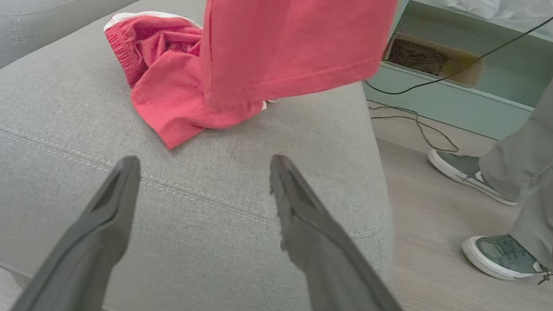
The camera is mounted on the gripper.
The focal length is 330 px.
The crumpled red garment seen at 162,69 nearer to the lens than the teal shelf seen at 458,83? yes
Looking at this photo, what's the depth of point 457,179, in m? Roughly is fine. 1.16 meters
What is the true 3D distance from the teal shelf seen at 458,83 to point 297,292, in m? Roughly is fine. 1.37 meters
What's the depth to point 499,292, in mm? 844 millimeters
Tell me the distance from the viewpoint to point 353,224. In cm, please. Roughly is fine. 36 centimeters
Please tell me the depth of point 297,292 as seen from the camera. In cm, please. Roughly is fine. 35 centimeters
